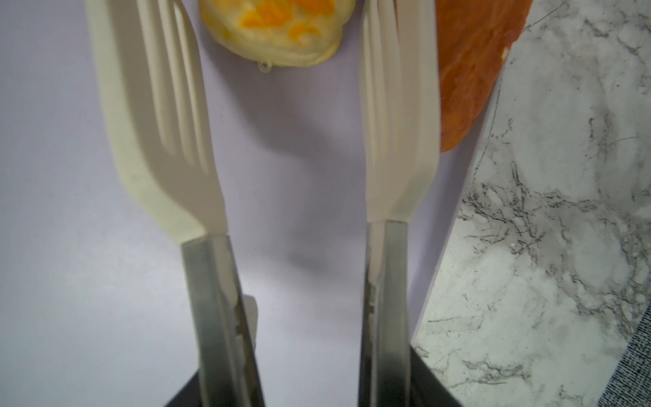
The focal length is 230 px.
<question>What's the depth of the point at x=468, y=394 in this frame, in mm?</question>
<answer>Roughly 206 millimetres.</answer>
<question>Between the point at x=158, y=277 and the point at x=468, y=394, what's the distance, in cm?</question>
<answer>Roughly 27.0 centimetres.</answer>
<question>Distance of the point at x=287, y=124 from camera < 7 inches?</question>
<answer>Yes.</answer>
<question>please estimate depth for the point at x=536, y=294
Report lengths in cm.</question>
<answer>Roughly 20.6 centimetres.</answer>
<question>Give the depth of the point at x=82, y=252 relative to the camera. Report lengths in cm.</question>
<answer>Roughly 10.6 centimetres.</answer>
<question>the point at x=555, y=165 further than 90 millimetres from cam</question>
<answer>Yes.</answer>
